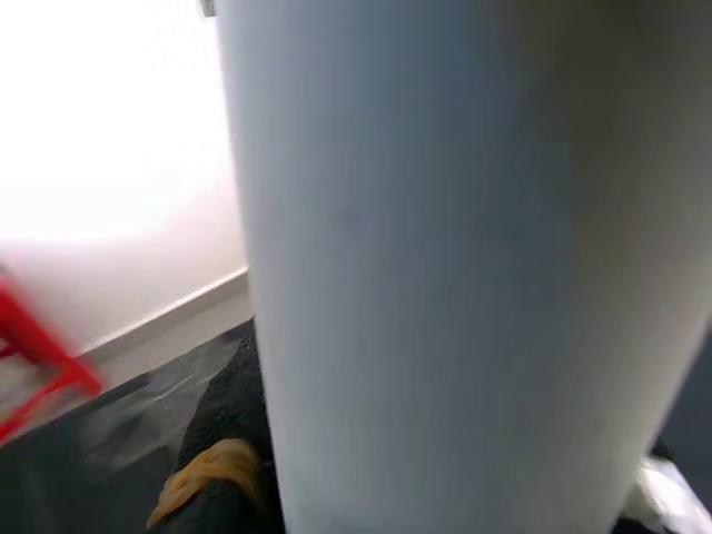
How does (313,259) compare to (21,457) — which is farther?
(21,457)

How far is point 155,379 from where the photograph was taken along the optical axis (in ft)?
1.012

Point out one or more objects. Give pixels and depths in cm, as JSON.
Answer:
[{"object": "leg", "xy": [445, 267], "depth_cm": 4.4}]

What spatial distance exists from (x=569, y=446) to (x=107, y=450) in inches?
11.50

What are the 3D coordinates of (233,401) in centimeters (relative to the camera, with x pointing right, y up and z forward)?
(-1.9, -2.0, 6.5)

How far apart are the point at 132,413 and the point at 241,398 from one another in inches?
10.60

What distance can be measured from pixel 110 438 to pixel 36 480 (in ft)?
0.136

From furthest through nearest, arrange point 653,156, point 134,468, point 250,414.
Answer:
point 134,468 > point 250,414 > point 653,156

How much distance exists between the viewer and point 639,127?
3.9 cm

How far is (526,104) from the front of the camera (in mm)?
37

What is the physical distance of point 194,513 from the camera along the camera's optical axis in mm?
58

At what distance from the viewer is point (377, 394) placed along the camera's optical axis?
0.170 ft

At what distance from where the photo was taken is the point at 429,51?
0.037 m

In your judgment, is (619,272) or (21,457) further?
(21,457)

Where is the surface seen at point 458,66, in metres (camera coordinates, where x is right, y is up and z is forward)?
(0.008, 0.016, 0.037)

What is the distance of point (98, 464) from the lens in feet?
0.847

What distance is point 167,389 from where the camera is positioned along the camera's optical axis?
0.300m
